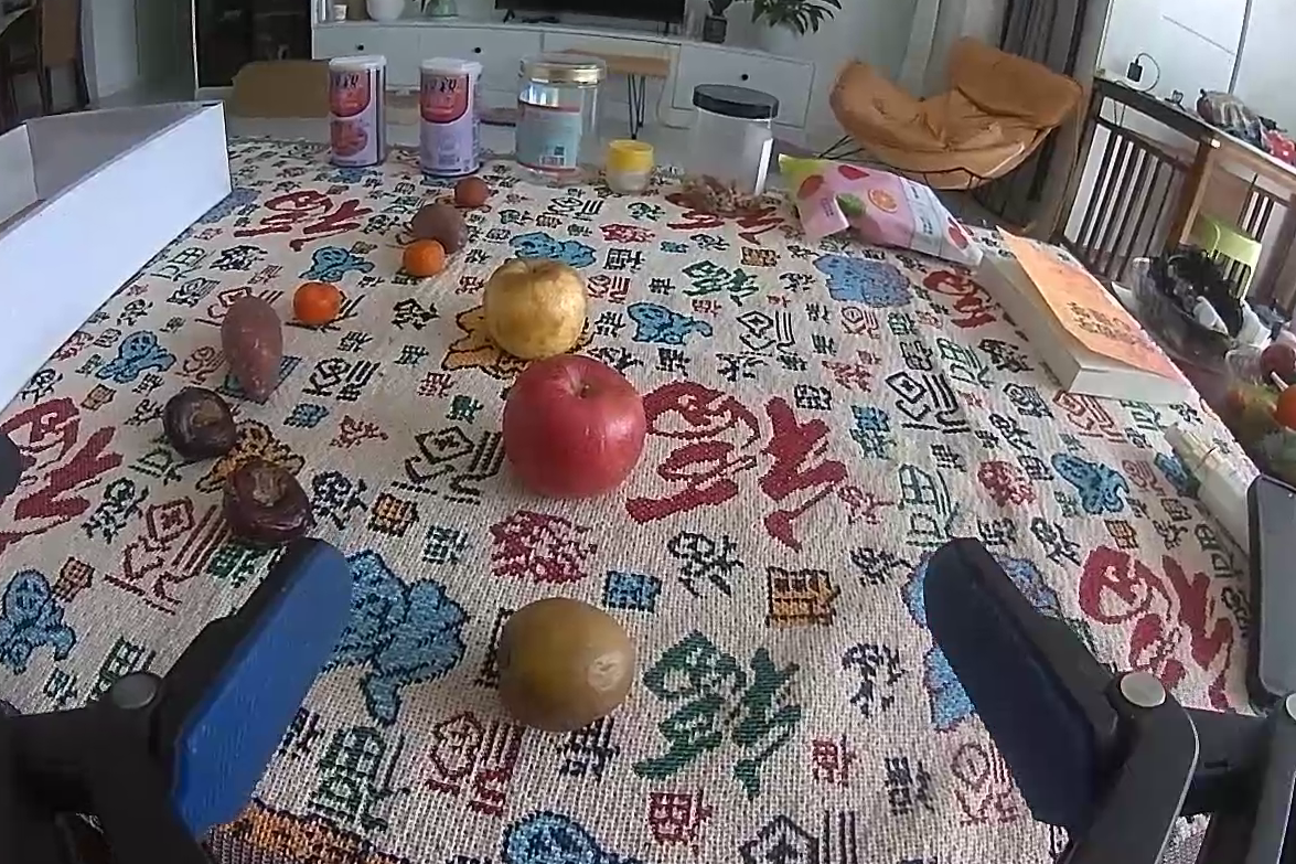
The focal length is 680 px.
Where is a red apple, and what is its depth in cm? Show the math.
Pixel: (571, 425)
Endpoints: (502, 427), (646, 427)
Size in the image = 646 - 502 = 144 px
Physical size: about 6.4 cm
Distance = focal length * physical size / size in the image = 680 * 6.4 / 144 = 30.2 cm
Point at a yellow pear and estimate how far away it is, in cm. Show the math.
Pixel: (533, 309)
Endpoints: (482, 295), (587, 323)
Size in the image = sqrt((587 - 482)^2 + (323 - 295)^2) = 109 px
Physical size: about 6.5 cm
Distance = focal length * physical size / size in the image = 680 * 6.5 / 109 = 40.6 cm
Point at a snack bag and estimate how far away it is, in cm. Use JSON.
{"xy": [878, 208], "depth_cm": 60.5}
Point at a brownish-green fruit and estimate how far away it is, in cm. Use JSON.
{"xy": [566, 662], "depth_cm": 19.8}
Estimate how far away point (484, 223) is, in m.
0.571
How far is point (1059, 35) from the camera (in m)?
1.980
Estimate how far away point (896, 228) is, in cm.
60.4
